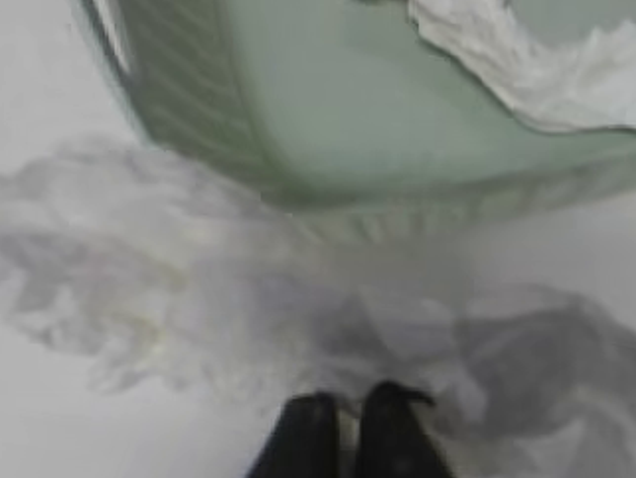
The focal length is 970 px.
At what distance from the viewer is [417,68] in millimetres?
288

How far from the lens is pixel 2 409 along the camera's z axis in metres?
0.278

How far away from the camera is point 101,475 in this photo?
10.59 inches

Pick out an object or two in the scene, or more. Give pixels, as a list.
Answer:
- scrap (184, 289)

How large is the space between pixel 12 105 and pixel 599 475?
202 mm

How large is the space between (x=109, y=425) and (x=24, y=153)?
88 millimetres

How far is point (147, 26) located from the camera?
25.5cm

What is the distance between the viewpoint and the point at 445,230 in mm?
273

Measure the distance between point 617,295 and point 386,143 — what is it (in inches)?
3.05

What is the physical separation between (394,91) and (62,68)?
104mm

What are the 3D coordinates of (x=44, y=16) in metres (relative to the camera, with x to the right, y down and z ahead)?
(-0.087, -0.071, 0.309)

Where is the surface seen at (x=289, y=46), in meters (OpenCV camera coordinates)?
(-0.009, -0.059, 0.295)

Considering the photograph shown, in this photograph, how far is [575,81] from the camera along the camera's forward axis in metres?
0.274

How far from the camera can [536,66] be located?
0.275m

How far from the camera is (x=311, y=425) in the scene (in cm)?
10.8
